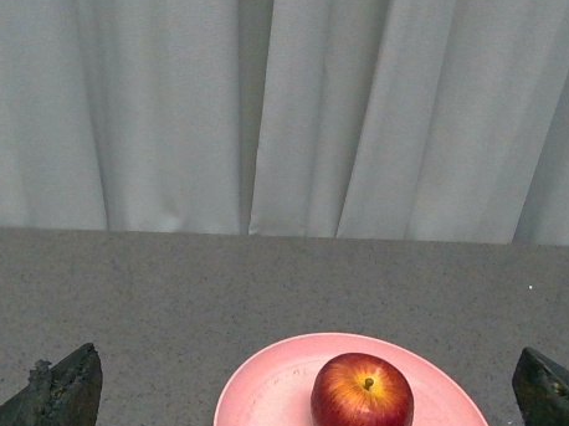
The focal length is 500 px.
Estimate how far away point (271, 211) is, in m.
0.682
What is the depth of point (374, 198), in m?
0.678
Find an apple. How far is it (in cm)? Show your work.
Location: (362, 395)
Edges: (311, 409), (413, 409)
Size in pixels = 413 - 311 = 102 px
Actual size: about 7.6 cm
Distance = focal length * actual size / size in pixels = 500 * 7.6 / 102 = 37.3 cm
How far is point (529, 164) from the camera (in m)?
0.663
